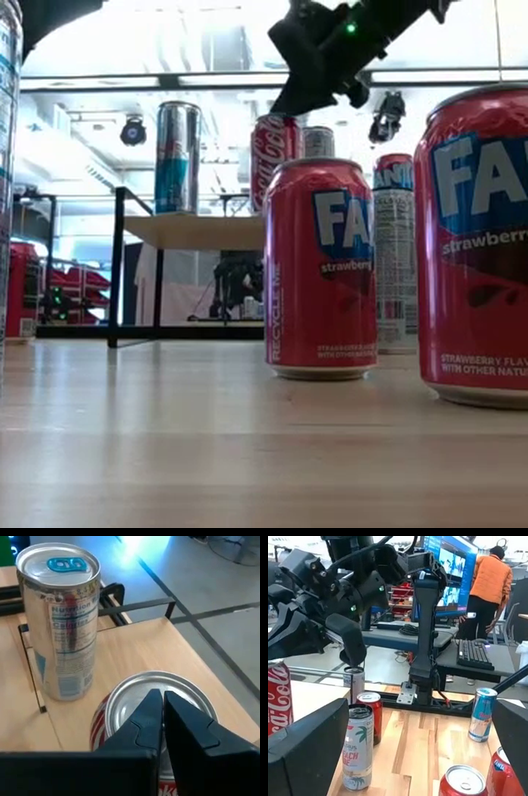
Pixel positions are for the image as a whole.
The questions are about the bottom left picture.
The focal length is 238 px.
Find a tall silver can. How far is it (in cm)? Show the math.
Pixel: (59, 625)
Endpoints: (29, 627), (98, 613)
Apparent span = sqrt((98 - 29)^2 + (627 - 613)^2) = 70 px
Physical span: about 5.1 cm
Distance = focal length * physical span / apparent span = 238 * 5.1 / 70 = 17.3 cm
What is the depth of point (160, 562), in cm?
258.5
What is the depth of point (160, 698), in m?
0.095
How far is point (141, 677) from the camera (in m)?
0.129
